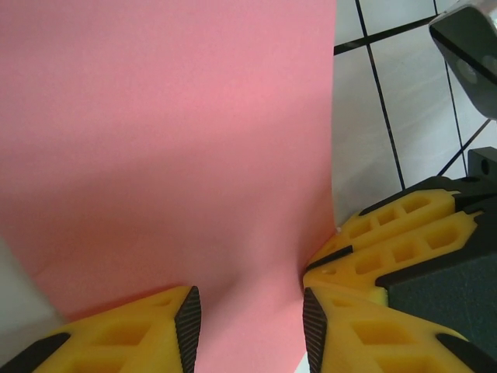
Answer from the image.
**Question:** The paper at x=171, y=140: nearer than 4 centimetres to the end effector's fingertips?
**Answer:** no

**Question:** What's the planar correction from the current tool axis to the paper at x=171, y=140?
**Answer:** 2.3 centimetres left, then 4.5 centimetres up

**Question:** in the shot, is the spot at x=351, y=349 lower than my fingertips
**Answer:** yes

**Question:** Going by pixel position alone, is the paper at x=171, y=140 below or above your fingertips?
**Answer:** above

